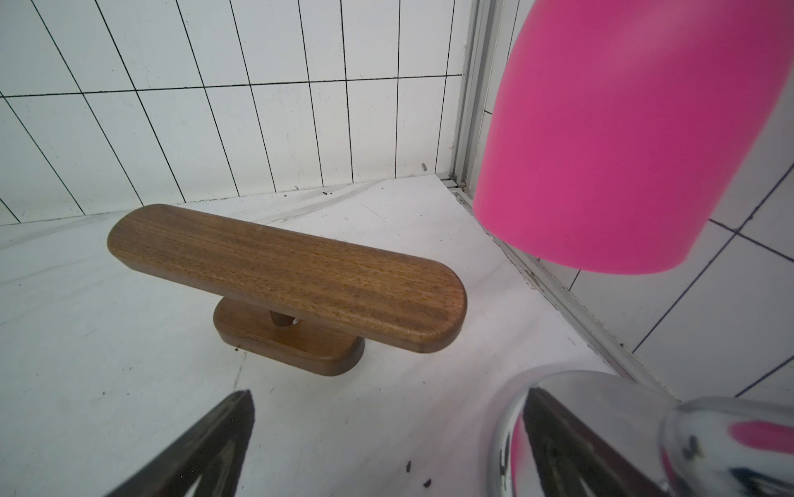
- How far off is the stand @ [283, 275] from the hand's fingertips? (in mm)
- 104 millimetres
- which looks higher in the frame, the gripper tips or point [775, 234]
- point [775, 234]
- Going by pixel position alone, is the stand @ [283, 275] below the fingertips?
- no
